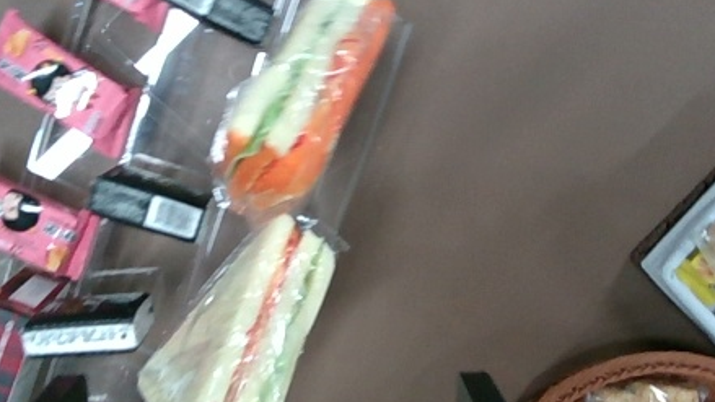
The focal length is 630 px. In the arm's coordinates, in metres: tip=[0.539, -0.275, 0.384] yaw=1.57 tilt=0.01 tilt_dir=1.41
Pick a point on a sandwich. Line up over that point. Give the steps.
Sandwich: at (215, 383)
Spot straight below the gripper: (304, 166)
Gap right in the picture: about -0.043 m
Gap up in the picture: about -0.078 m
Picture right, in the arm's axes = (cos(yaw), sin(yaw)) = (cos(1.57), sin(1.57)) = (0.001, 1.000)
Picture up, in the arm's axes = (-sin(yaw), cos(yaw)) = (-1.000, 0.001)
Move = gap right * picture right + gap up * picture up = -0.043 * (0.001, 1.000) + (-0.078) * (-1.000, 0.001) = (0.078, -0.043) m
Target = tip + move = (0.539, -0.275) + (0.078, -0.043) = (0.617, -0.318) m
Distance to move = sqrt(0.078^2 + (-0.043)^2) = 0.089 m
Lined up to begin with (within 0.02 m)? 0.089 >= 0.02, so no
